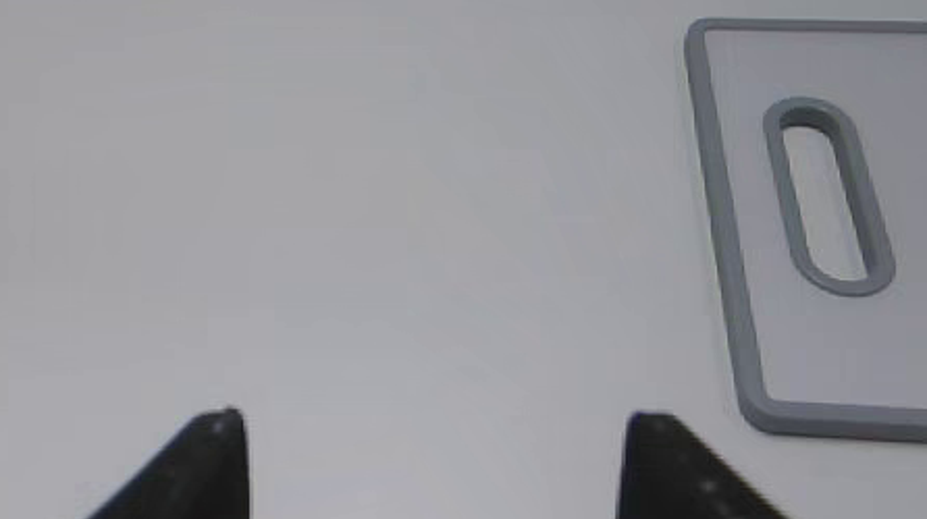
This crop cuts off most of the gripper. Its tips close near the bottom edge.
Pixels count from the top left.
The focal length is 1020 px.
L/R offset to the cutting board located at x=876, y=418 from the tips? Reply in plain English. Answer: Roughly 6.2 in to the right for the cutting board located at x=876, y=418.
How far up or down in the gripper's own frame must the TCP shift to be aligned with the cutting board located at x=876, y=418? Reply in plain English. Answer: The up/down offset of the cutting board located at x=876, y=418 from the tool axis, in gripper coordinates, is 4.7 in down.
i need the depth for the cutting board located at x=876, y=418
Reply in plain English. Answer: Estimated at 14.1 in.
